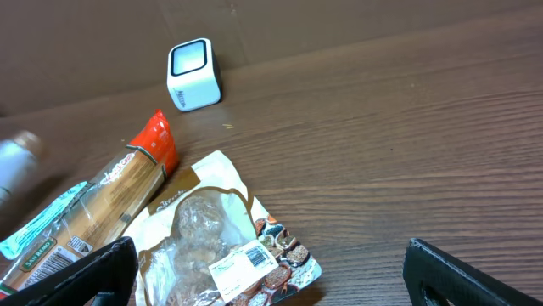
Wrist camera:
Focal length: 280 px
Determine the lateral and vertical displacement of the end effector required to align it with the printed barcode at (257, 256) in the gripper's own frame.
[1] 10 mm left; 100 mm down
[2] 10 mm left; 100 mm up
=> 1
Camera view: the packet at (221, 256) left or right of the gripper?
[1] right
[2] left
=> 2
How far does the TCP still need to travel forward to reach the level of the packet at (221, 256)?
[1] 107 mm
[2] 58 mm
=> 1
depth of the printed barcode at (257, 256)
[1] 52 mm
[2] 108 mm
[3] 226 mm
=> 3
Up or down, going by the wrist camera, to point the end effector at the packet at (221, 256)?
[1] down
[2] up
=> 1
